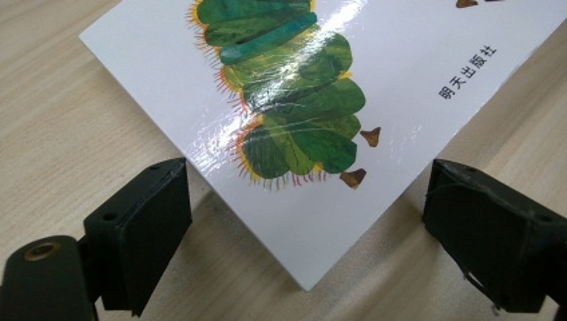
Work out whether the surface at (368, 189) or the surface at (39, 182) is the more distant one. surface at (39, 182)
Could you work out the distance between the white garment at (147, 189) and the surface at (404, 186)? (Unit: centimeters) Can't see any white garment.
